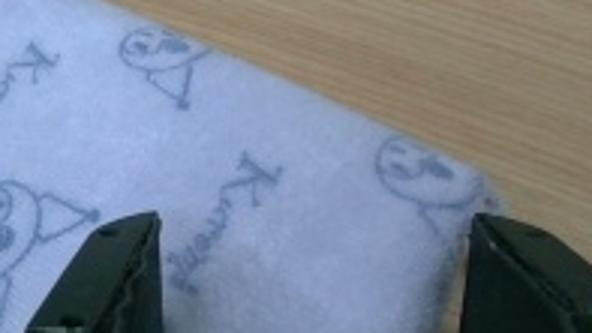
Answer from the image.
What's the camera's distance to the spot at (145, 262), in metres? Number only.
0.079
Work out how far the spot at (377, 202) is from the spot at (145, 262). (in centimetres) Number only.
4.2
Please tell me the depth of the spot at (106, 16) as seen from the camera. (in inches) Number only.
5.6
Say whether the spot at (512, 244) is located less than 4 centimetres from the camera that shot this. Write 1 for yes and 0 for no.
0
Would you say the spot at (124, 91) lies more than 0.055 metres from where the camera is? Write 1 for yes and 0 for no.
1
